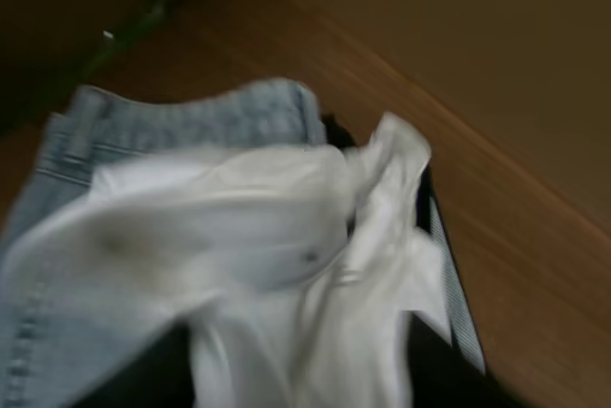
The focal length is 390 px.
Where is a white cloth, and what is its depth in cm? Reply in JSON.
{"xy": [202, 240], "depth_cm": 27.0}
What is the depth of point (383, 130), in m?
0.372
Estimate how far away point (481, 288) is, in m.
0.353
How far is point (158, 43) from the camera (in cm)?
35.4
